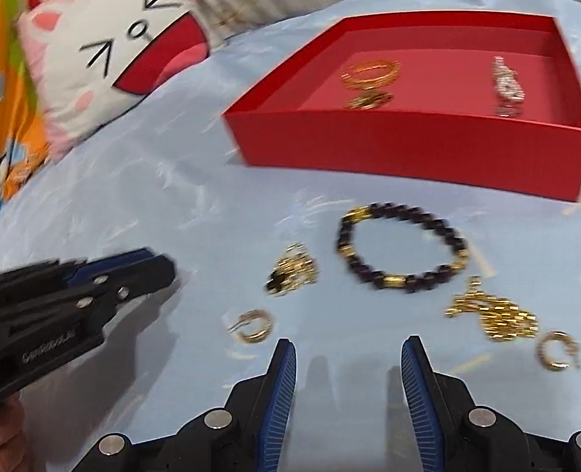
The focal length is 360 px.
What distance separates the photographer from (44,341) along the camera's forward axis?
0.365 ft

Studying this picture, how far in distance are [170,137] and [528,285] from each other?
0.380 metres

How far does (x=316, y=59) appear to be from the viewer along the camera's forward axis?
1.116ft

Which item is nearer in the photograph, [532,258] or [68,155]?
[532,258]

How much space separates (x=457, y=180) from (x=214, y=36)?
0.584m

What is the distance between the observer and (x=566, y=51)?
19.6 centimetres

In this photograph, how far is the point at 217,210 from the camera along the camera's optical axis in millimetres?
255

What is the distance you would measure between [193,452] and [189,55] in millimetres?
632

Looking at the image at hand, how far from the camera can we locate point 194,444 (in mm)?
69

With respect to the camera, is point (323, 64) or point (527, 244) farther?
point (323, 64)

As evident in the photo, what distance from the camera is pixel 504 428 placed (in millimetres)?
63

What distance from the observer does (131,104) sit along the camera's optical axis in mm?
557

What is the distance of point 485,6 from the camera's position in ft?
1.167

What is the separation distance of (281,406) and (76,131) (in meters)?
0.623

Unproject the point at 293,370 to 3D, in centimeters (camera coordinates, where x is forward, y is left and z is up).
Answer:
(11.8, 0.0, -4.6)

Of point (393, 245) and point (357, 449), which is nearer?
point (357, 449)

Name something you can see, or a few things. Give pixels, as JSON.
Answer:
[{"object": "bracelet", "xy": [399, 248]}]

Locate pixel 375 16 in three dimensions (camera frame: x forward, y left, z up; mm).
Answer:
(355, -87, 254)
